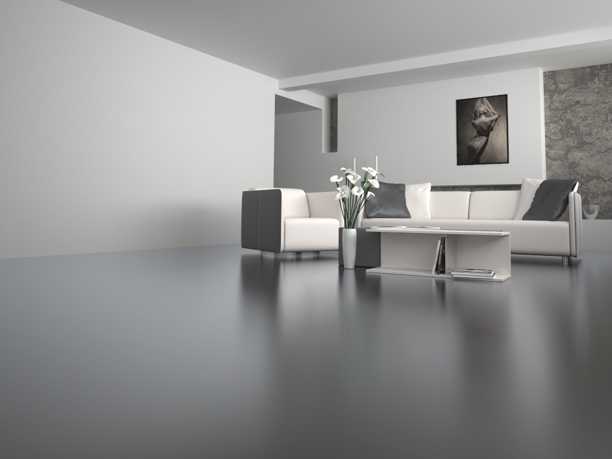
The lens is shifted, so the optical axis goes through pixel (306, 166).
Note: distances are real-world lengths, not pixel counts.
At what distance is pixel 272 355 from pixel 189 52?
5.63m

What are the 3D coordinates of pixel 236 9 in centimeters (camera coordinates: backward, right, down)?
(-538, -71, -161)

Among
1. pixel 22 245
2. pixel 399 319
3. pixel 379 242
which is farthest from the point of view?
pixel 22 245

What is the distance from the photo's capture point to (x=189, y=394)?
1250 millimetres

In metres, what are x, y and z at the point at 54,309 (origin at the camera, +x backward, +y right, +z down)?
(-2.30, -1.10, 0.63)

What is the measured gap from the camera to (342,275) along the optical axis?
3653 millimetres

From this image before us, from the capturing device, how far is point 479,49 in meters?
6.53

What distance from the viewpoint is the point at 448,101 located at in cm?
806

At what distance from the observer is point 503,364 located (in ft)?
5.00

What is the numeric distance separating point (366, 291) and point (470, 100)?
18.5ft

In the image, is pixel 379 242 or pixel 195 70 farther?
pixel 195 70

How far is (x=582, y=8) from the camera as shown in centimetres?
525

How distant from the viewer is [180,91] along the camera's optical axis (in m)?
6.50

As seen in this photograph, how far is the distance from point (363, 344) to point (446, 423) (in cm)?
66

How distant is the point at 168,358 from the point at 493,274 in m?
2.63

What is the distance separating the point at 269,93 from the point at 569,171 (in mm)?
4436

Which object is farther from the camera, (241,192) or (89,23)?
(241,192)

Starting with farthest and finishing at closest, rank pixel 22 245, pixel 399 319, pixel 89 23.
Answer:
1. pixel 89 23
2. pixel 22 245
3. pixel 399 319

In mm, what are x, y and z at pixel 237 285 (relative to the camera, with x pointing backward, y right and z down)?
(-3119, -406, 705)

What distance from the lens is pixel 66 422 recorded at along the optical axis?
108 cm

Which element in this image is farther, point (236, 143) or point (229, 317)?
point (236, 143)

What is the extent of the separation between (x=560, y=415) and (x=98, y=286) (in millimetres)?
2551

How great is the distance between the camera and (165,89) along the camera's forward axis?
6.31 meters
